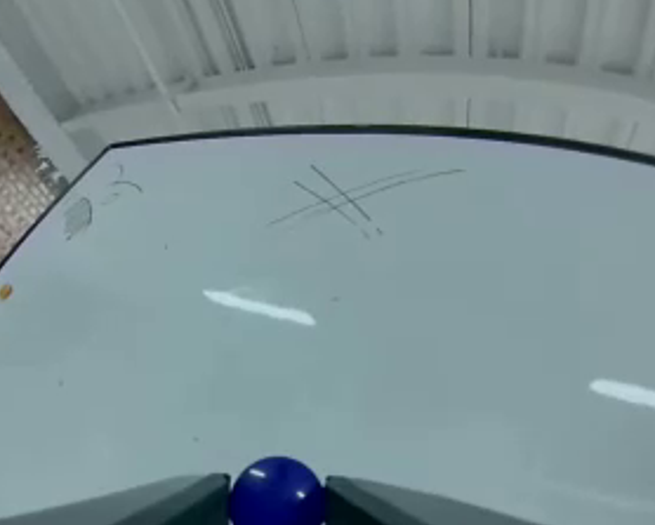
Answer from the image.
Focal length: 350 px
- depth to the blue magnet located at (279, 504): 0.10 m.
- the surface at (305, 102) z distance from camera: 1.85 m.
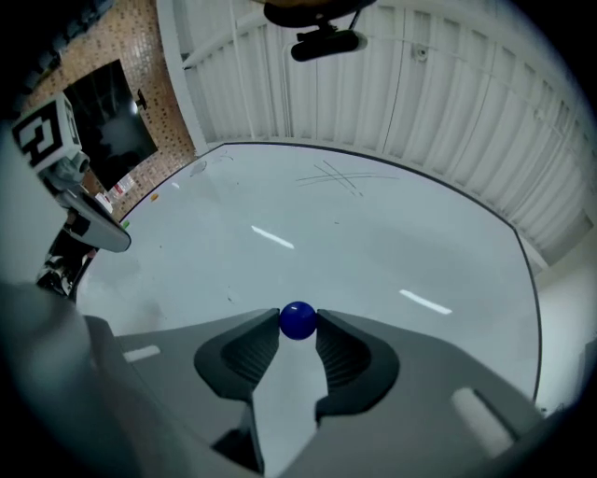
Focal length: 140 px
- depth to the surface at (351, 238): 0.19 m.
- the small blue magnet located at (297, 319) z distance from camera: 0.10 m.
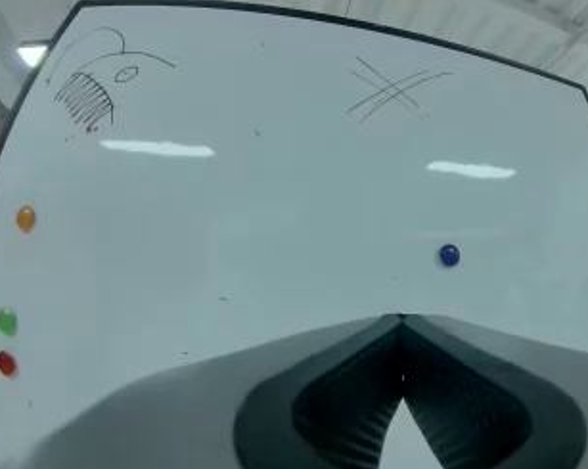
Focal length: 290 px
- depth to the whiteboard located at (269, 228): 0.36 m.
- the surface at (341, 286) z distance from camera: 0.34 m.
